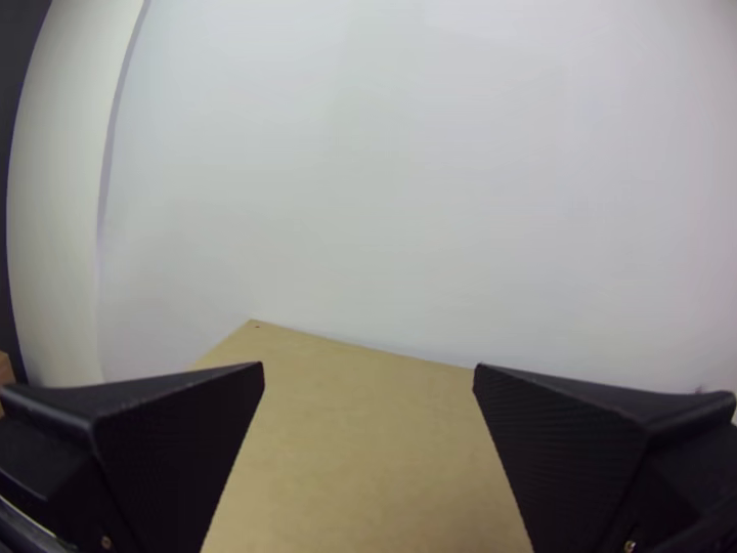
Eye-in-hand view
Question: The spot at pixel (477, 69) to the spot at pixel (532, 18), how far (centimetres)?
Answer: 16.6 centimetres

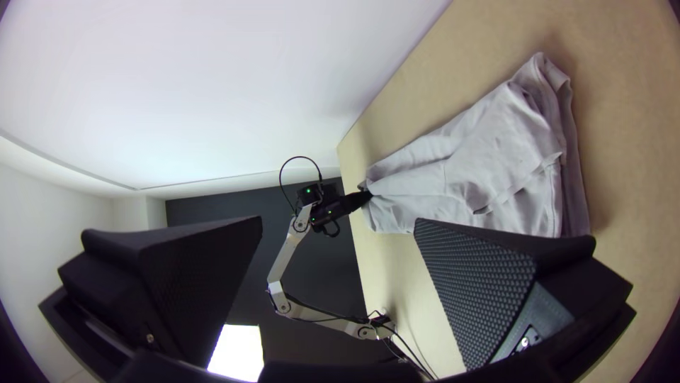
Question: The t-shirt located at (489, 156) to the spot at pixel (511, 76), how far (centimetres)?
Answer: 10.4 centimetres

